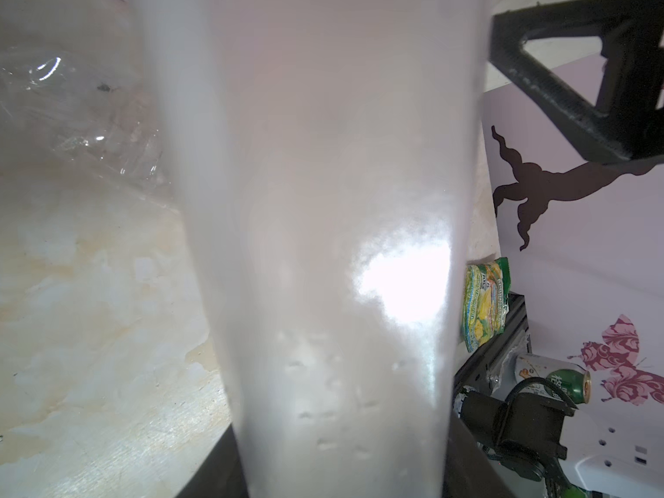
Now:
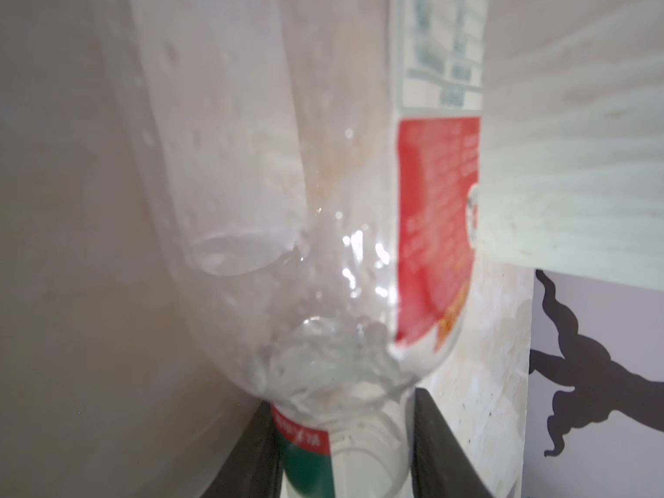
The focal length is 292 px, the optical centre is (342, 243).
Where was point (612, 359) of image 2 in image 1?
[542, 169]
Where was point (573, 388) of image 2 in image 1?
[526, 199]
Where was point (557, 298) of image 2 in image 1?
[507, 145]
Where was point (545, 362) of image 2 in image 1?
[508, 191]
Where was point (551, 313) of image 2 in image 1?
[506, 157]
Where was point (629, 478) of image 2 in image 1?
[565, 238]
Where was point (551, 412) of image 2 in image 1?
[518, 220]
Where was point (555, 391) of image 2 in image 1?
[518, 205]
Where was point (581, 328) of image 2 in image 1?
[523, 158]
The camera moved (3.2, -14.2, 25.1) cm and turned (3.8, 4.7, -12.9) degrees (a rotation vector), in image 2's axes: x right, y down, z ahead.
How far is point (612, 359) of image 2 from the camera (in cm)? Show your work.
In image 1: (542, 169)
Lens distortion: small, but non-square pixels can throw off triangulation
Estimated depth: about 35.3 cm
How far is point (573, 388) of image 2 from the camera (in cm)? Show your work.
In image 1: (526, 199)
Lens distortion: small, but non-square pixels can throw off triangulation
Estimated depth: about 38.4 cm
